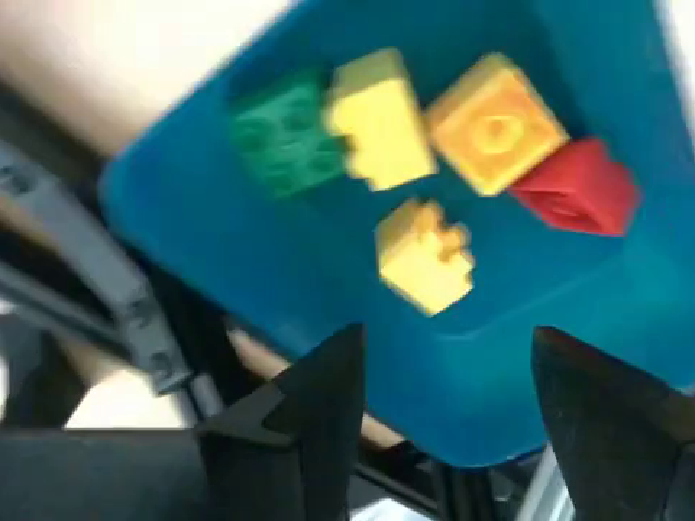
The 3D distance between the surface at (283, 288) and the surface at (594, 486) comes to 111 mm.
The estimated distance from the surface at (465, 39) to the surface at (303, 90) is 57 mm.
The surface at (594, 486) sits 73 mm from the camera.
Looking at the surface at (303, 90) and the surface at (530, 473), what sits nearer the lens is the surface at (303, 90).
The distance of the surface at (196, 397) from the surface at (530, 473) is about 229 mm.
The surface at (196, 397) lies at roughly 161 mm from the camera.
The distance between the lens and the surface at (283, 288) is 161 mm.
